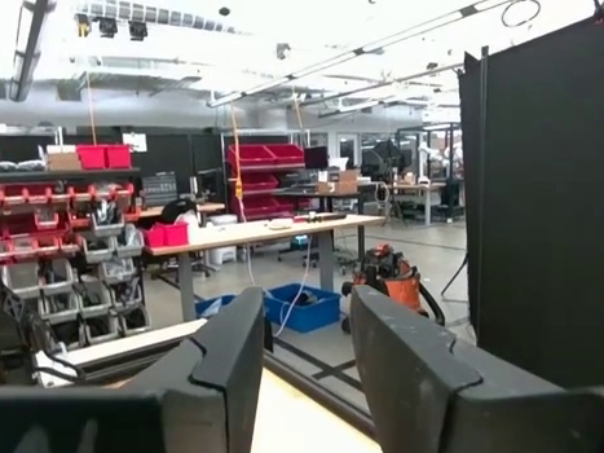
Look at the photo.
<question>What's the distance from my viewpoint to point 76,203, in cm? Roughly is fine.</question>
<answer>204 centimeters</answer>
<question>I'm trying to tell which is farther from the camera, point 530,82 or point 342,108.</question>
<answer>point 342,108</answer>
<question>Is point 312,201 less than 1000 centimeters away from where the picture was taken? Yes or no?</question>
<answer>yes</answer>
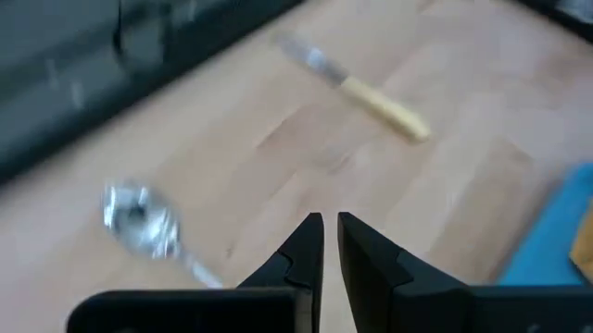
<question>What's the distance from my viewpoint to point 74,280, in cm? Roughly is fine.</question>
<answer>21 centimeters</answer>
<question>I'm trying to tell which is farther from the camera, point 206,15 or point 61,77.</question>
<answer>point 206,15</answer>
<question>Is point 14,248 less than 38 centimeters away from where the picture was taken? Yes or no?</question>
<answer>yes</answer>
